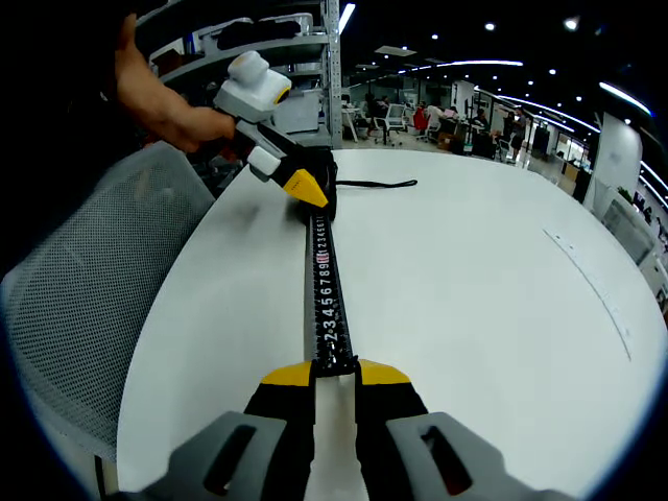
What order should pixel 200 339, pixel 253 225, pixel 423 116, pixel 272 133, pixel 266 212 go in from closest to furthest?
1. pixel 200 339
2. pixel 272 133
3. pixel 253 225
4. pixel 266 212
5. pixel 423 116

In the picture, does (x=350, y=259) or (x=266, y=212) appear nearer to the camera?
(x=350, y=259)

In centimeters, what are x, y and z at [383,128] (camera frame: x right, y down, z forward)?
(90.4, -255.2, 375.7)

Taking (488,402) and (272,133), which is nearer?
(488,402)

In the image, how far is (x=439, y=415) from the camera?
2.13 inches

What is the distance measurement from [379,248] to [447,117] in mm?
5301

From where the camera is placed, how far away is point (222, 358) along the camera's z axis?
13.9 centimetres

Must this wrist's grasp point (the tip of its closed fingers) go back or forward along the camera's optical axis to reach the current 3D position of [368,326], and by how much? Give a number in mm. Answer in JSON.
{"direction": "forward", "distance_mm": 37}

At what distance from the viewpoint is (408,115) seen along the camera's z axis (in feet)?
14.453

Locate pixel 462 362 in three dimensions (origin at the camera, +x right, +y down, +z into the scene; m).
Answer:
(0.093, 0.077, 0.131)

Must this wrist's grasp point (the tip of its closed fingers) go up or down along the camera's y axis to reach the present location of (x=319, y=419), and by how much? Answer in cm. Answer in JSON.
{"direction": "down", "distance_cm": 3.8}

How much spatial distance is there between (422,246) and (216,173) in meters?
1.742

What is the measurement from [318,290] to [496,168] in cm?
73.9

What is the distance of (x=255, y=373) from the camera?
13.2 centimetres

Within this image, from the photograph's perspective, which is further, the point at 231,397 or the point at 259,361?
the point at 259,361

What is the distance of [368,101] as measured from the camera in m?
3.875

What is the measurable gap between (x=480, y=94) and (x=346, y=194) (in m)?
6.507

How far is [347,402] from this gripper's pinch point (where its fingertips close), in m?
0.030

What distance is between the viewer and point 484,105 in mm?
3676

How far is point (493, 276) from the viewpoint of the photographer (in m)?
0.195

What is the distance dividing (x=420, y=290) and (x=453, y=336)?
0.174ft

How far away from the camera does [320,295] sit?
0.157 metres

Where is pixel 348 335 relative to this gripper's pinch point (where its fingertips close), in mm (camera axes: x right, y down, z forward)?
(2, -15, 1)

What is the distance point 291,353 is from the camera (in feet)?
0.477

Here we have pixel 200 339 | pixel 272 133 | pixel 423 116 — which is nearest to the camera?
pixel 200 339

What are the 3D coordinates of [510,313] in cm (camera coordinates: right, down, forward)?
(16.4, 5.3, 15.7)

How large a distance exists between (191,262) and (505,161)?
18.611ft
